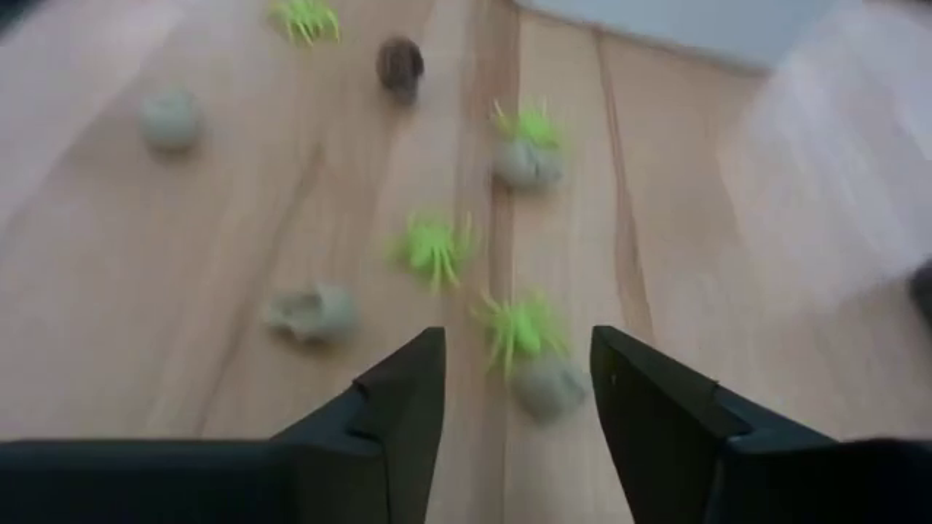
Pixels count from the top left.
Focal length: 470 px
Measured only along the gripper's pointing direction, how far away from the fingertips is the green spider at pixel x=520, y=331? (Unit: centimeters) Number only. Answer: 2.9
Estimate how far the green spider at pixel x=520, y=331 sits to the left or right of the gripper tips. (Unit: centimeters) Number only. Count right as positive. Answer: 0.5
